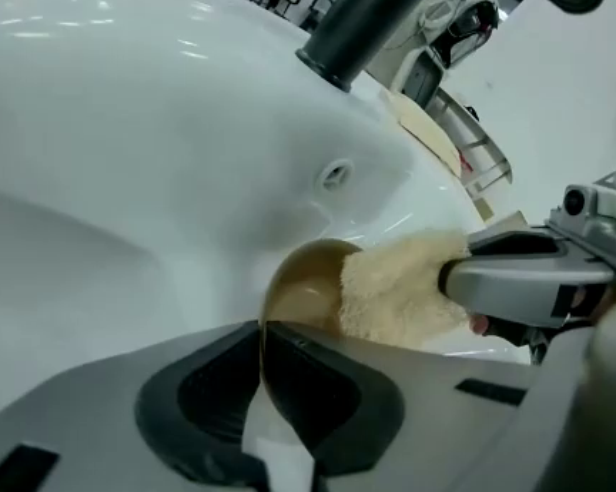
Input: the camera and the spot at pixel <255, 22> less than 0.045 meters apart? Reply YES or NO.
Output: NO
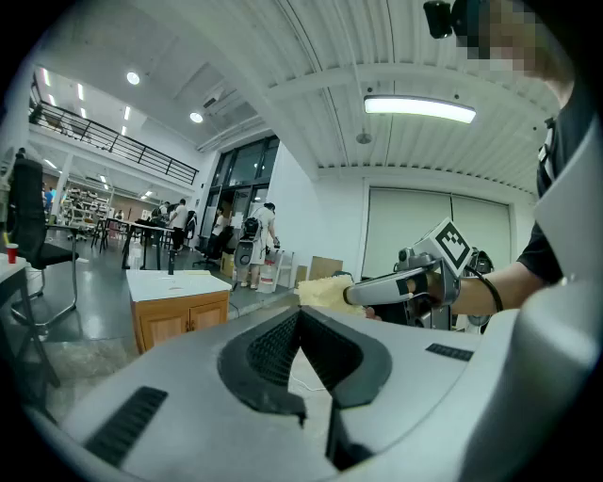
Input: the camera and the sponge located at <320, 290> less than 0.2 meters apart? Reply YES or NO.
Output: YES
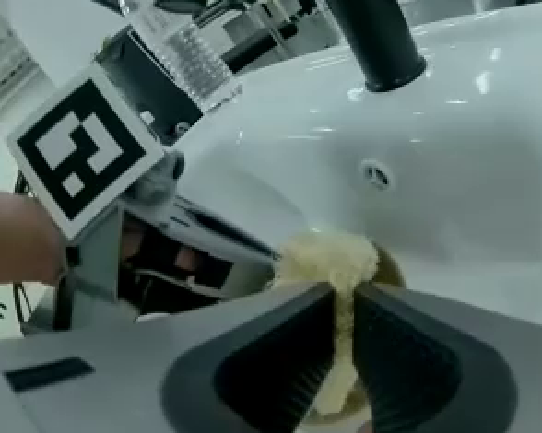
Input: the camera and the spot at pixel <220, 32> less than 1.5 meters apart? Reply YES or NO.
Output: NO
